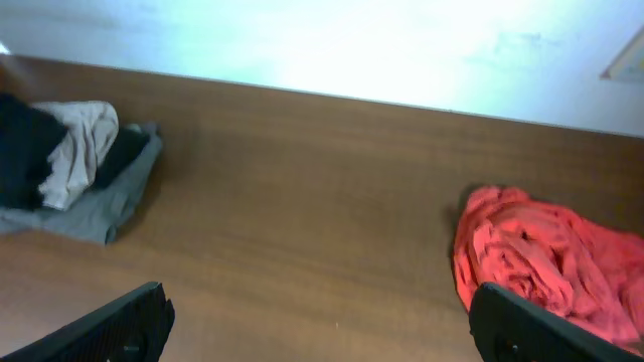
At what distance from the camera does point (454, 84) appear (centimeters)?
65.4 cm
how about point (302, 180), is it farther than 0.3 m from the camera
yes
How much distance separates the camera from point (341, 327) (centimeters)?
49.2 cm
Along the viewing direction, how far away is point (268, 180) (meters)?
0.636 m
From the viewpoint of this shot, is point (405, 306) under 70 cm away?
yes
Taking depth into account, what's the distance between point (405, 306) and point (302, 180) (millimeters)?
286 mm
